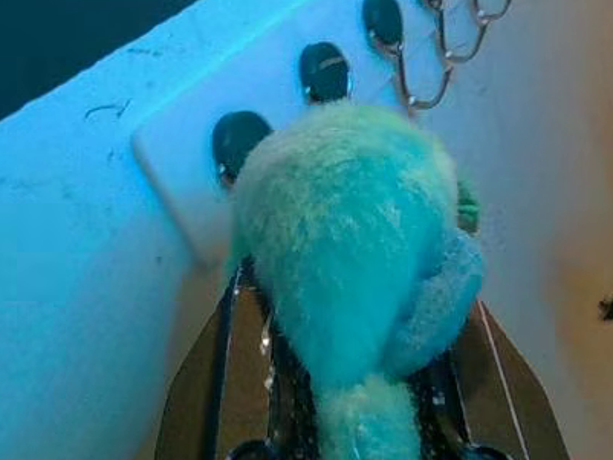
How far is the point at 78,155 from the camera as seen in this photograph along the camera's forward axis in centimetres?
10.3

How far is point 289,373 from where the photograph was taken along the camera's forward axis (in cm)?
7.4

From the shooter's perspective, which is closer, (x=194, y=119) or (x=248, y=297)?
(x=248, y=297)

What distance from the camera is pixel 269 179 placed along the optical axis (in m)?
0.08

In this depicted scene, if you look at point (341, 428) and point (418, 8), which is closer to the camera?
point (341, 428)

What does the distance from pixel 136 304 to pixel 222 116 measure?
43 mm

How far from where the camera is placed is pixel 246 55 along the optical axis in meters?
0.14

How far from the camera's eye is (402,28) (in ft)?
0.63

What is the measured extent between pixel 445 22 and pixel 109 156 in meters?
0.15

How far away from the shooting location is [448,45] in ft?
0.71

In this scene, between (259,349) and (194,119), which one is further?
(194,119)

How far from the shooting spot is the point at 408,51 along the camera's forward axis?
0.637 ft

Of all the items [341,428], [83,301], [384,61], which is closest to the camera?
[341,428]

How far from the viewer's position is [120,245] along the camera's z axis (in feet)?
0.36

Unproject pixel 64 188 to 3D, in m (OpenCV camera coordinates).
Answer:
(-0.040, -0.007, 0.101)

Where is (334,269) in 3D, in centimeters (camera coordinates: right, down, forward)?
(0.3, 0.4, 7.3)

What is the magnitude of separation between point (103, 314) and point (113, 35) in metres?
0.05

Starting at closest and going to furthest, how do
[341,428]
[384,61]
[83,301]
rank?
1. [341,428]
2. [83,301]
3. [384,61]

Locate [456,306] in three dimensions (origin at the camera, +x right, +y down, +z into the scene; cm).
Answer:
(1.8, 0.9, 7.6)

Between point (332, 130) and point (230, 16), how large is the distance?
0.202 ft

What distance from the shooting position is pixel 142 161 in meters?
0.11

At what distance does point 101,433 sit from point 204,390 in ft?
0.14
